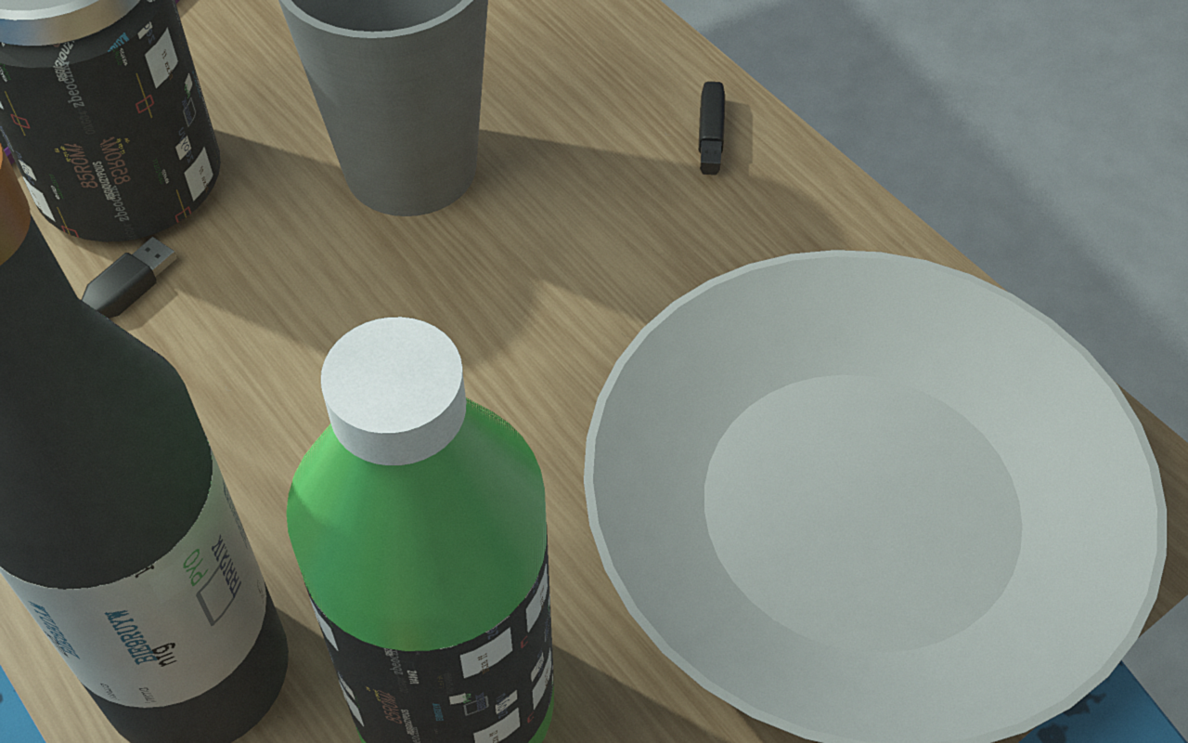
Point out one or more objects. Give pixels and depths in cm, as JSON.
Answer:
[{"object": "plug", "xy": [128, 279], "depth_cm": 53.7}]

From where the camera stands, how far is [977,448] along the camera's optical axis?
505 mm

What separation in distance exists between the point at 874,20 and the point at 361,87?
154.1 cm

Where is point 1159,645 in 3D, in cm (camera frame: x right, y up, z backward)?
(55.4, -26.9, -141.8)

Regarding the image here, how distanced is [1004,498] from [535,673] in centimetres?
18.5

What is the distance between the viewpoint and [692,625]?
0.45m

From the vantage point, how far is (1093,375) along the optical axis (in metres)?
0.50

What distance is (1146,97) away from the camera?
1848mm

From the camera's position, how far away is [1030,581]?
47.3 centimetres

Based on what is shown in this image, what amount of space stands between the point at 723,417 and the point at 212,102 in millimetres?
260

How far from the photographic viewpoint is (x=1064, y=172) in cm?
177.4

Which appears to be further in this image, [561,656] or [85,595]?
[561,656]

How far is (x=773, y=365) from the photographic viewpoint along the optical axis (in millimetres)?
520

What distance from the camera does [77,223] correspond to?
0.55 metres

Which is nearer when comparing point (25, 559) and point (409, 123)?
point (25, 559)

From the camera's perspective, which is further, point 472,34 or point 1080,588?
point 472,34

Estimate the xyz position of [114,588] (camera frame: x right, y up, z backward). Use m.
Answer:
(-0.117, -0.053, -0.353)

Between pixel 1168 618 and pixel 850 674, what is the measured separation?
3.636 ft
